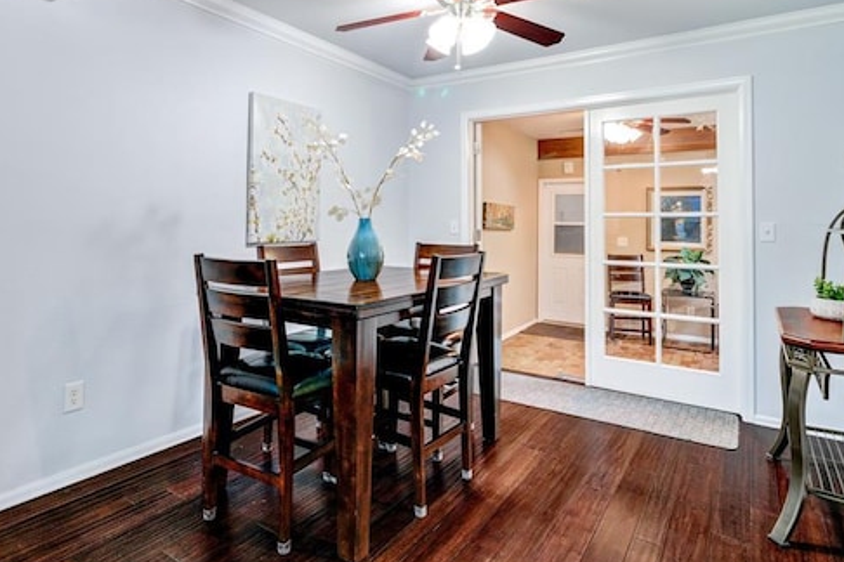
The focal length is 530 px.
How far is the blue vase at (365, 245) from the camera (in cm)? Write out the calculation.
Edges: (365, 216), (365, 282)
True span ≈ 29.6 cm
Span in pixels = 282 − 216 = 66 px
Depth = focal length × true span ÷ span in pixels = 530 × 29.6 ÷ 66 = 237.7 cm
